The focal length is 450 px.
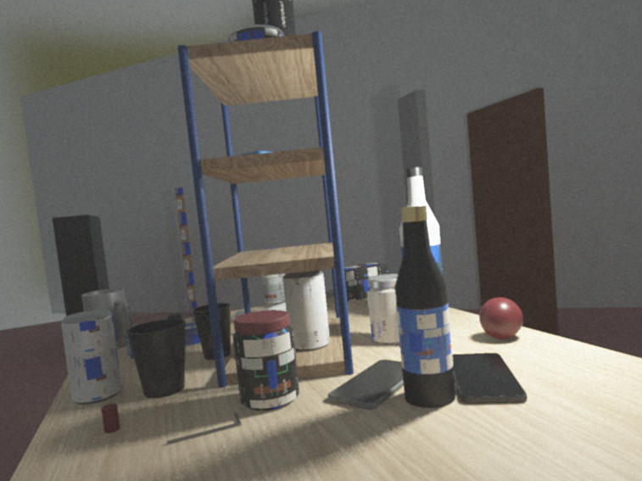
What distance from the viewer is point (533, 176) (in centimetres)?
255.3

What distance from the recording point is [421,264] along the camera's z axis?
1.692ft

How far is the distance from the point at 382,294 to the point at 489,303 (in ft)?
0.56

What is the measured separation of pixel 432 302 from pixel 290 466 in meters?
0.23

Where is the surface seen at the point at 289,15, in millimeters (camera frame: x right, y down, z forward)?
(-51, -369, 747)

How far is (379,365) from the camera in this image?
0.65 m

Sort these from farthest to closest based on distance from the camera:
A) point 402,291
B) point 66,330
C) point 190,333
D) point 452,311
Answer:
point 452,311 > point 190,333 > point 66,330 > point 402,291

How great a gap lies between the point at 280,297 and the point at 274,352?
0.61 metres

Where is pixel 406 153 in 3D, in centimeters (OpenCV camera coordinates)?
(41.6, -41.7, 219.9)

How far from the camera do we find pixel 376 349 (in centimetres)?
75.0

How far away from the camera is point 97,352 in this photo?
2.068 feet

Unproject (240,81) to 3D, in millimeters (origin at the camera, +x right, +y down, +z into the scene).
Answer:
(-132, -260, 746)

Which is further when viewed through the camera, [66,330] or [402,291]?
[66,330]

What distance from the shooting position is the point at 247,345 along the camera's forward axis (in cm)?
54.6

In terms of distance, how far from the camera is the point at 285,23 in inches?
29.17

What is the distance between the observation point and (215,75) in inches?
27.67

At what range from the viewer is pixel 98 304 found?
2.941 ft

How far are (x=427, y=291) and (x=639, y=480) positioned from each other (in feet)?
0.79

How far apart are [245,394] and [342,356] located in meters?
0.17

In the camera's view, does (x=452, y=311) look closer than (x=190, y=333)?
No

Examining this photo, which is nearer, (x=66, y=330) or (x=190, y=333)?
(x=66, y=330)

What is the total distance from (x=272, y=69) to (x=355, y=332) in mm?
489

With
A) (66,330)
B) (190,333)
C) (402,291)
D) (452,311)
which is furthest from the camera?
(452,311)
